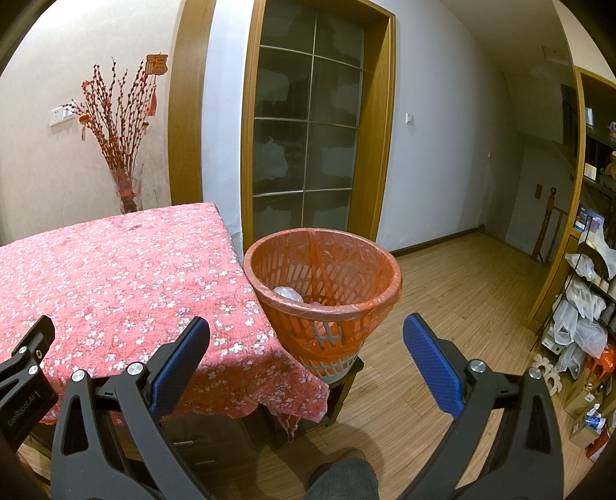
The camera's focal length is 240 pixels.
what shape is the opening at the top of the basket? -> the opening is round.
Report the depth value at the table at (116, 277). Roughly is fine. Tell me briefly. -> Roughly 0.3 metres from the viewpoint.
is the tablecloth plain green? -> no, it's pinkish red with flowers
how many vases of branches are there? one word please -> one
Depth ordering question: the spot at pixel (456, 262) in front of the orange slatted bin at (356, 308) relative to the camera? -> no
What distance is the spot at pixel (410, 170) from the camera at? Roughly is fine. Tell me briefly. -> About 1.8 metres.
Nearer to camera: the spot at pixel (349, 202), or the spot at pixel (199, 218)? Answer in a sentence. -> That's the spot at pixel (199, 218).
